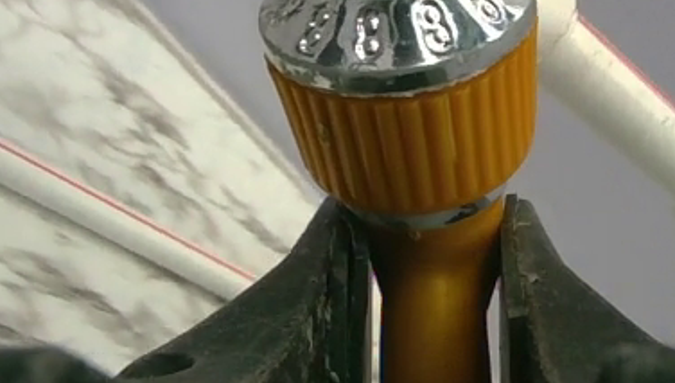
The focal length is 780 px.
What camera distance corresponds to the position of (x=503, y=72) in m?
0.101

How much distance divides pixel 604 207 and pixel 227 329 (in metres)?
0.599

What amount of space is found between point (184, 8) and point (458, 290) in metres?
0.656

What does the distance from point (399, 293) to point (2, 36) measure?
577 mm

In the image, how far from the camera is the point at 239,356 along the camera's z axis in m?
0.080

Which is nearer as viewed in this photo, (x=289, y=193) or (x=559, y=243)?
(x=559, y=243)

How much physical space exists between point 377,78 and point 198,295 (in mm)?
523

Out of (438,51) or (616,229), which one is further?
(616,229)

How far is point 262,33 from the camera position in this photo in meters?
0.102

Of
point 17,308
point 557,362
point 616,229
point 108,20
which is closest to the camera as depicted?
point 557,362

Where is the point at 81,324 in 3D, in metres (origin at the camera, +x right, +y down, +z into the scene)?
(-0.157, 0.081, 0.531)

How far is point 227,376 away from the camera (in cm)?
7.3

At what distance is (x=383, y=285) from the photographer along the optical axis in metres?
0.127

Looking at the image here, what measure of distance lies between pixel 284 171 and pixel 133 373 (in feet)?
2.182

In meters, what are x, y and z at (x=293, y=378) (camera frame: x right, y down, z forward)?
(-0.004, 0.017, 0.074)

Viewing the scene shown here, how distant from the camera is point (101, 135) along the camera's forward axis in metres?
0.629

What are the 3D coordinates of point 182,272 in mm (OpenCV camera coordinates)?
(-109, 57, 596)

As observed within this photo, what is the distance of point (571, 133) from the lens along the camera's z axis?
62.4cm

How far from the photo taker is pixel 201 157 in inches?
26.87

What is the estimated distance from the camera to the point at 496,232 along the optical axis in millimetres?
126

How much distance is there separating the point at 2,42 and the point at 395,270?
572 mm

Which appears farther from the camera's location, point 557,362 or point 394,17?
point 394,17

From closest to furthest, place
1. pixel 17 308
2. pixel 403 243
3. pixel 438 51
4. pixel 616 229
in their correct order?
1. pixel 438 51
2. pixel 403 243
3. pixel 17 308
4. pixel 616 229
